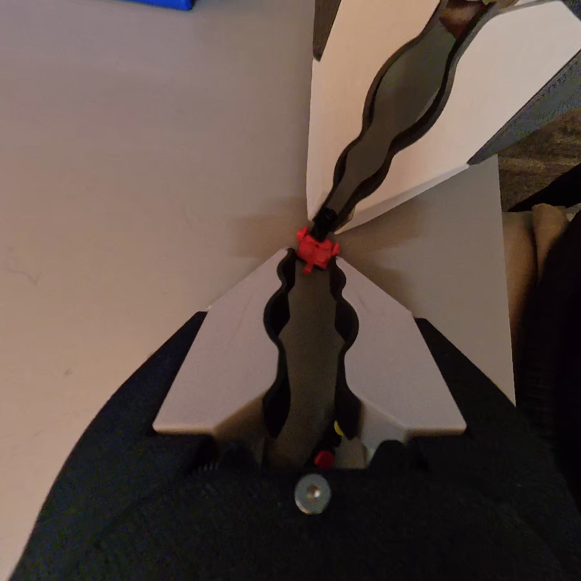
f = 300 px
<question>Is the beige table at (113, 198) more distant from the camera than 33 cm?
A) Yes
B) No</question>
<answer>B</answer>
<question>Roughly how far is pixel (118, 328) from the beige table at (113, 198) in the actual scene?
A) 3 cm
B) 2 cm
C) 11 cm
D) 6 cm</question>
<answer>D</answer>
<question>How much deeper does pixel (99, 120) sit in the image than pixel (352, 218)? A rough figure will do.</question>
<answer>2 cm</answer>
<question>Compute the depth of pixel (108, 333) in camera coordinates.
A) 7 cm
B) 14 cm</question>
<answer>B</answer>
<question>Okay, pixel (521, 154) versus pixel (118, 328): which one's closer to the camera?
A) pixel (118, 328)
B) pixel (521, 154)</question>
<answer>A</answer>
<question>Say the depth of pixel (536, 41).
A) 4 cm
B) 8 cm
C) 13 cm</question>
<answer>B</answer>
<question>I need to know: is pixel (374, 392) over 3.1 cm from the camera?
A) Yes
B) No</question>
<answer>A</answer>
